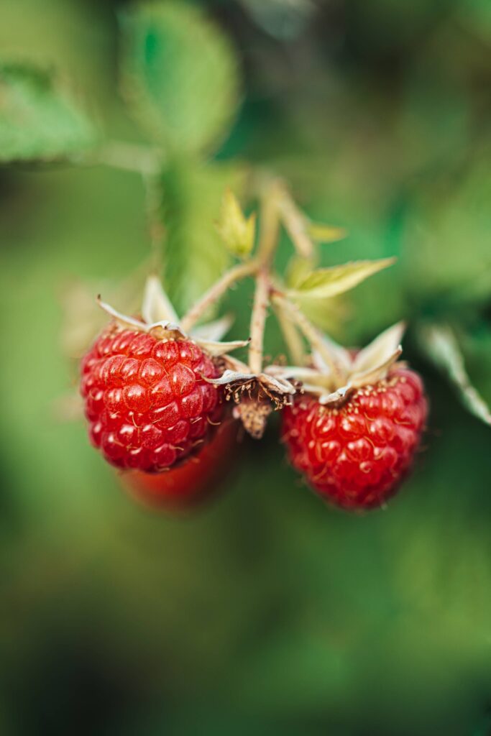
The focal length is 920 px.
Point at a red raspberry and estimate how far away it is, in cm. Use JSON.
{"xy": [358, 440], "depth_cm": 11.3}
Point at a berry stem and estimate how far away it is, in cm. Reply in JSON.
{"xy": [258, 320], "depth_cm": 11.1}
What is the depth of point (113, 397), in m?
0.109
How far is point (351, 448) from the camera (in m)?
0.113
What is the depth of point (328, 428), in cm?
11.3
